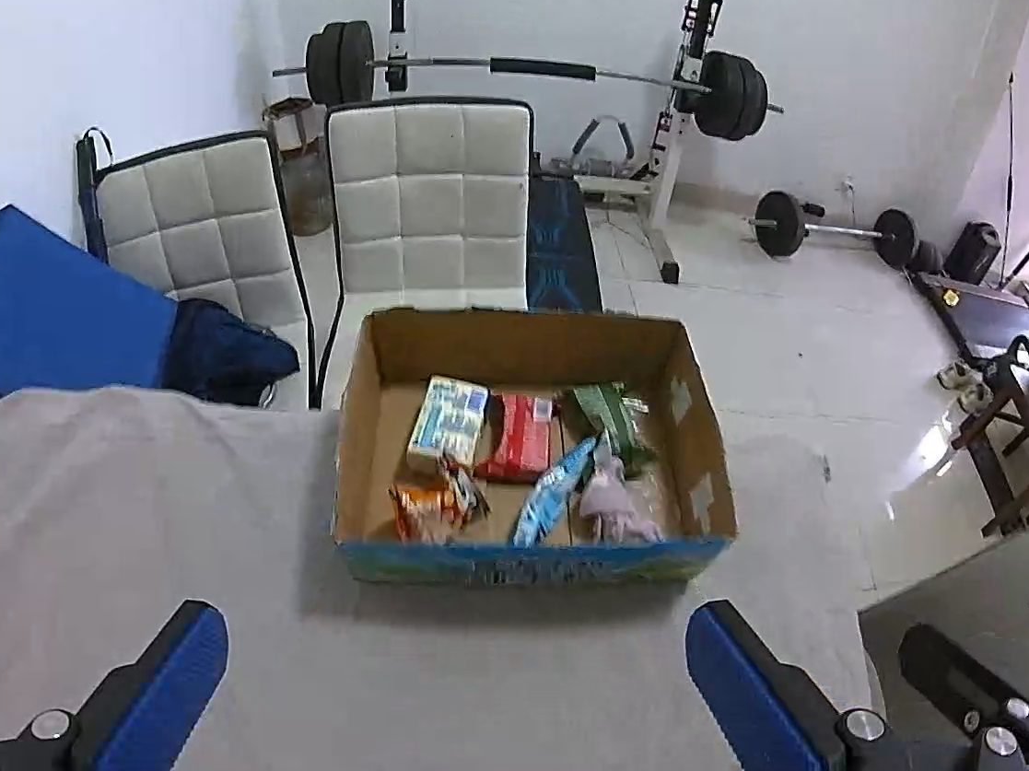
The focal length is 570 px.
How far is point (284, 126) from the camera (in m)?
1.687
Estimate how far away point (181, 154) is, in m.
0.846
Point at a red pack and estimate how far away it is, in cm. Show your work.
Location: (523, 447)
Endpoints: (511, 482), (518, 394)
Apparent size = sqrt((518 - 511)^2 + (482 - 394)^2) = 88 px
True size ≈ 9.3 cm
Distance = focal length * true size / apparent size = 570 * 9.3 / 88 = 60.2 cm
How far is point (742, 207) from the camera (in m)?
2.154
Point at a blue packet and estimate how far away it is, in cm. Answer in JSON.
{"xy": [554, 488], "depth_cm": 53.0}
